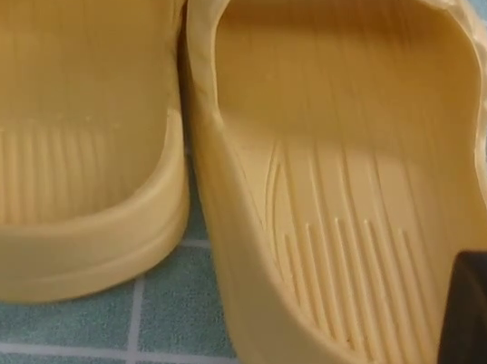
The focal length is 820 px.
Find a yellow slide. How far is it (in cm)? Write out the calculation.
Location: (345, 139)
Endpoints: (195, 163), (486, 140)
Size in the image = sqrt((486 - 195)^2 + (163 - 140)^2) = 292 px
Physical size: about 9.3 cm
Distance from the camera = focal length * physical size / size in the image = 820 * 9.3 / 292 = 26.1 cm
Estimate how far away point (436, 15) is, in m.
0.267
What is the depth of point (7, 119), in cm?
27.0
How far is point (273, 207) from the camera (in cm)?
25.2
